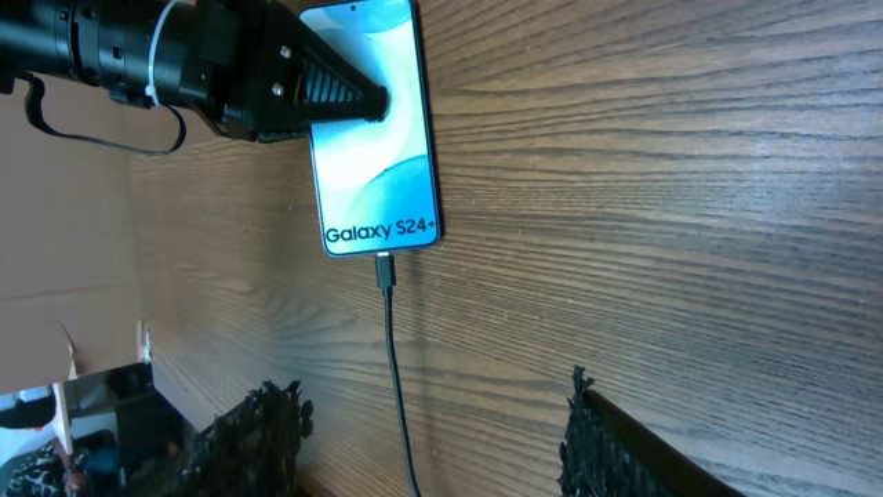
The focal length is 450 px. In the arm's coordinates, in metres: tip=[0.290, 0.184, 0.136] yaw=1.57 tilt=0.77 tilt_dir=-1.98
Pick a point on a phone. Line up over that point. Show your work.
Phone: at (373, 156)
Going straight down, the gripper lands at: (652, 289)
Error right in the image ≈ -0.168 m
Error up in the image ≈ 0.064 m
Image right, in the arm's axes = (cos(yaw), sin(yaw)) = (cos(1.57), sin(1.57)) = (0.001, 1.000)
Image up, in the arm's axes = (-sin(yaw), cos(yaw)) = (-1.000, 0.001)
Move = error right * image right + error up * image up = -0.168 * (0.001, 1.000) + 0.064 * (-1.000, 0.001) = (-0.064, -0.168) m
Goal = tip + move = (0.290, 0.184) + (-0.064, -0.168) = (0.226, 0.016) m
Length of the move = sqrt((-0.064)^2 + (-0.168)^2) = 0.180 m
Lined up before the move (within 0.02 m)? 0.180 >= 0.02, so no
